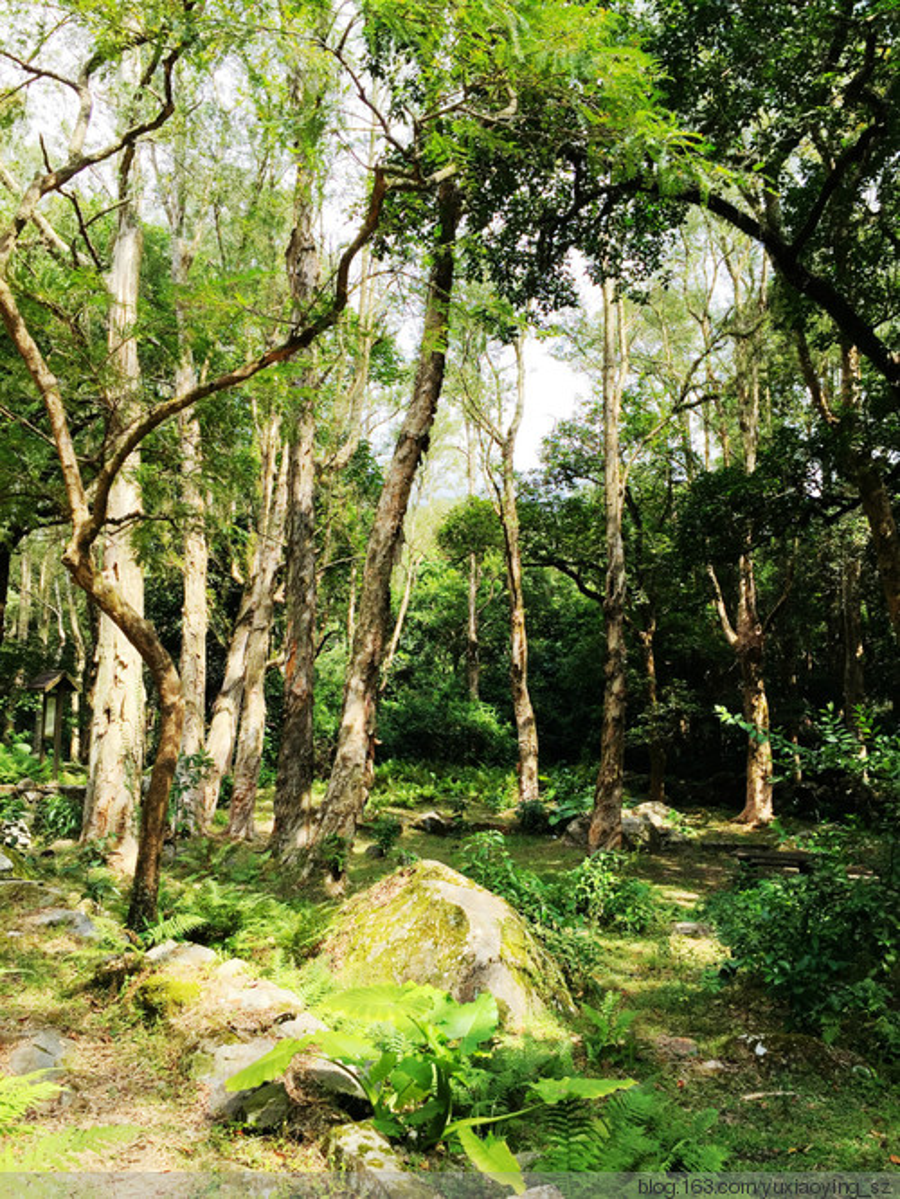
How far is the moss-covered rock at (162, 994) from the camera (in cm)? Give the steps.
Edges: (132, 996), (199, 996)
Actual span ~ 37.7 cm
Span in pixels = 199 - 132 = 67 px
Focal length ~ 750 px
Distance from the camera = focal length * actual span / span in pixels = 750 * 37.7 / 67 = 422.0 cm
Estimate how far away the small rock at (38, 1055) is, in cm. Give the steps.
Edges: (8, 1058), (70, 1051)
Actual span ~ 29.9 cm
Span in pixels = sqrt((70 - 8)**2 + (1058 - 1051)**2) = 62 px
Distance from the camera = focal length * actual span / span in pixels = 750 * 29.9 / 62 = 361.7 cm
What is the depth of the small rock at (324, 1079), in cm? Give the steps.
Edges: (283, 1078), (361, 1088)
Actual span ~ 35.0 cm
Span in pixels = sqrt((361 - 283)**2 + (1088 - 1078)**2) = 79 px
Distance from the camera = focal length * actual span / span in pixels = 750 * 35.0 / 79 = 332.3 cm
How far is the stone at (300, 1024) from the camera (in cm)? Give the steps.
Edges: (275, 1036), (322, 1021)
Actual span ~ 26.1 cm
Span in pixels = sqrt((322 - 275)**2 + (1036 - 1021)**2) = 49 px
Distance from the camera = focal length * actual span / span in pixels = 750 * 26.1 / 49 = 399.5 cm
